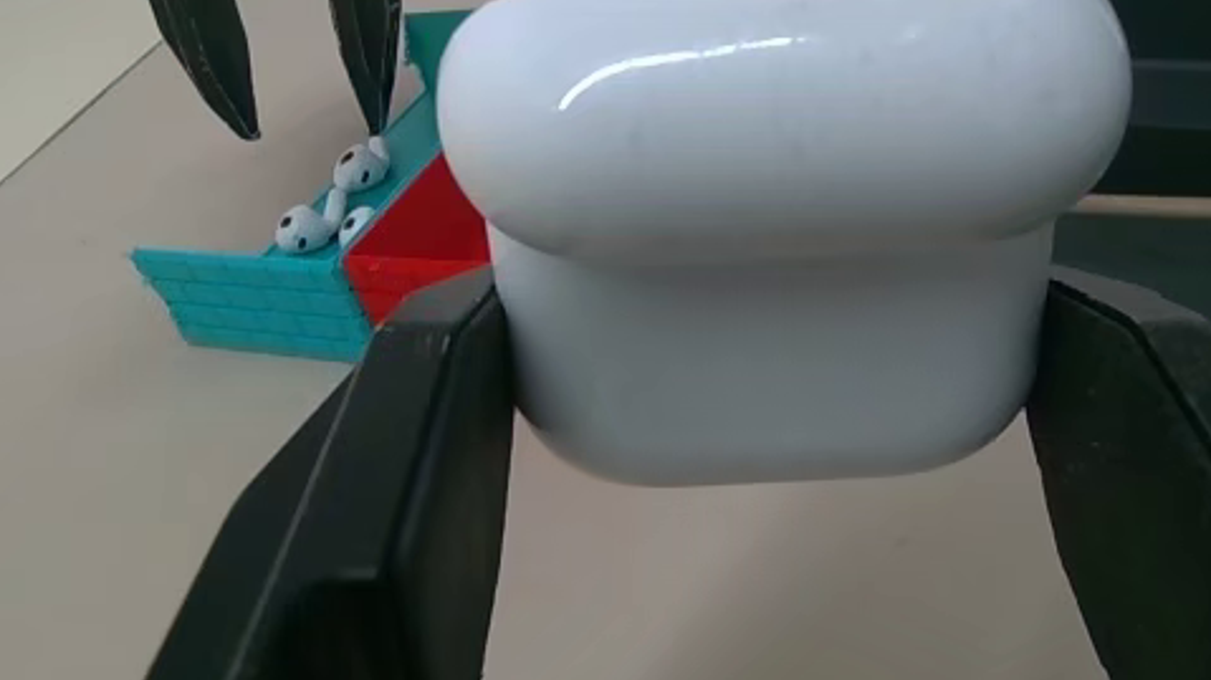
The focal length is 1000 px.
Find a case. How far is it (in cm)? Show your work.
Pixel: (785, 226)
Edges: (491, 243), (1069, 208)
Apparent size = sqrt((1069 - 491)**2 + (243 - 208)**2) = 579 px
Physical size ~ 4.6 cm
Distance = focal length * physical size / apparent size = 1000 * 4.6 / 579 = 7.9 cm
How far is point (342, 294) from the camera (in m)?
0.241
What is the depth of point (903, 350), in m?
0.086
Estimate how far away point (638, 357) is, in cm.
8.6
